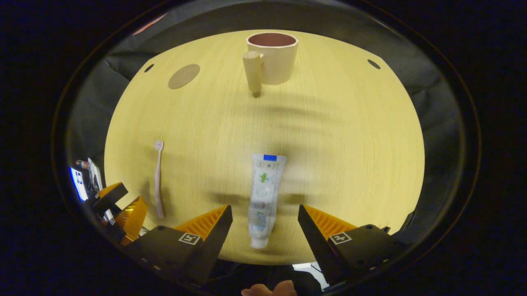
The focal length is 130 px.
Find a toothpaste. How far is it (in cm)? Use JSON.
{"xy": [262, 197], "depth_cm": 17.5}
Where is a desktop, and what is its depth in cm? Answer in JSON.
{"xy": [350, 144], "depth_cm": 19.6}
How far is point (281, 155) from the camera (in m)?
0.20
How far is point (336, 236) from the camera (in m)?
0.07
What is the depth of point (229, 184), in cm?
19.1
